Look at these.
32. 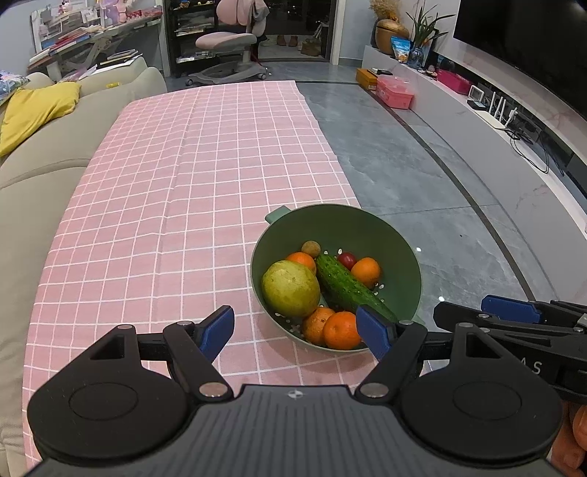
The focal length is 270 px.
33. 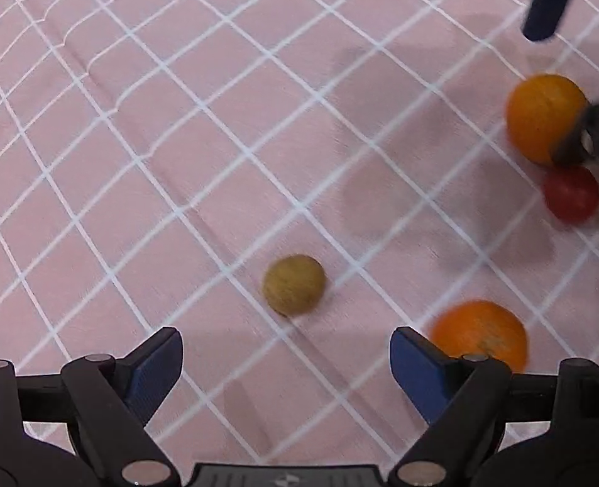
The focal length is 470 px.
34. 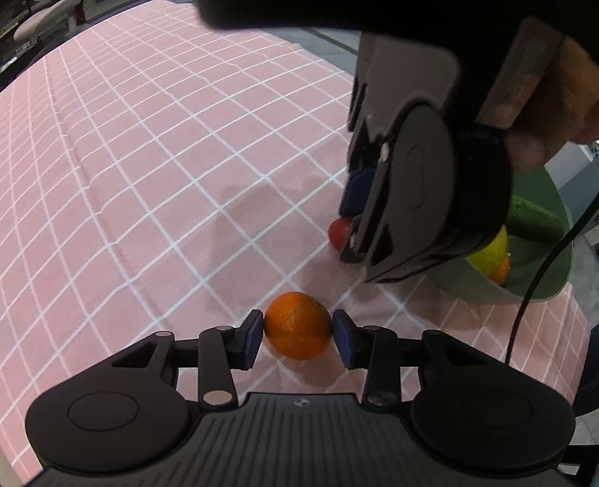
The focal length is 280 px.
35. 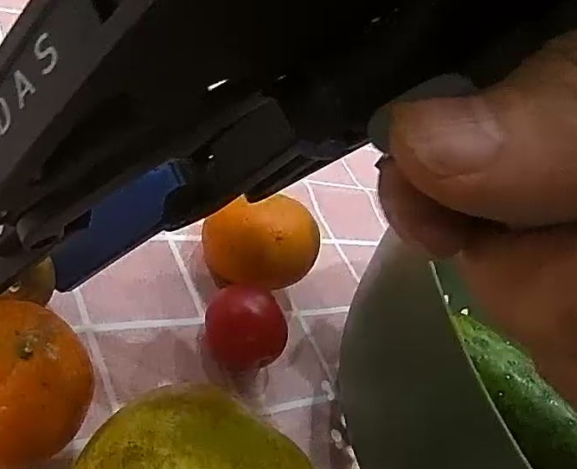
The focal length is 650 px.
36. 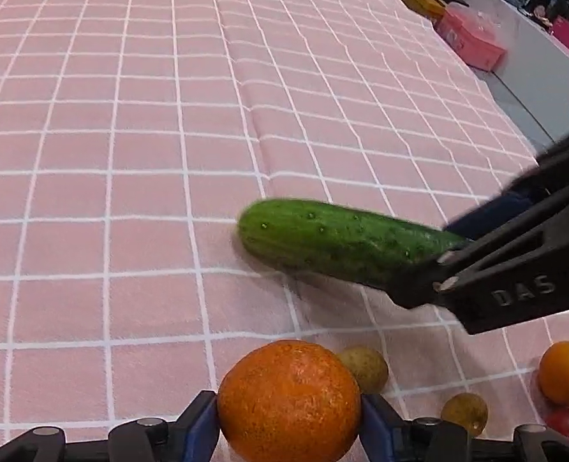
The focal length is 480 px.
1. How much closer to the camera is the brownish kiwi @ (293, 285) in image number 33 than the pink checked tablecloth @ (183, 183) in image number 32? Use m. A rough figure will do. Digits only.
0.30
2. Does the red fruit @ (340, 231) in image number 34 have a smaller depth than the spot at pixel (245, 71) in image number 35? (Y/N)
N
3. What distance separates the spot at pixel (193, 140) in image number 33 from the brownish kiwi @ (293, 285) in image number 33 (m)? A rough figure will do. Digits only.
0.10
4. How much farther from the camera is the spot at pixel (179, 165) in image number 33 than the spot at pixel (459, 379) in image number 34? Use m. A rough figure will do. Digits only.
0.17
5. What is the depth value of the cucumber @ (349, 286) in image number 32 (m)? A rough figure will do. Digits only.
0.31
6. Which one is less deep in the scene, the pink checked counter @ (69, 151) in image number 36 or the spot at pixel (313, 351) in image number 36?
spot at pixel (313, 351) in image number 36
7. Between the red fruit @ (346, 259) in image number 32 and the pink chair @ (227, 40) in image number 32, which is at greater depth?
pink chair
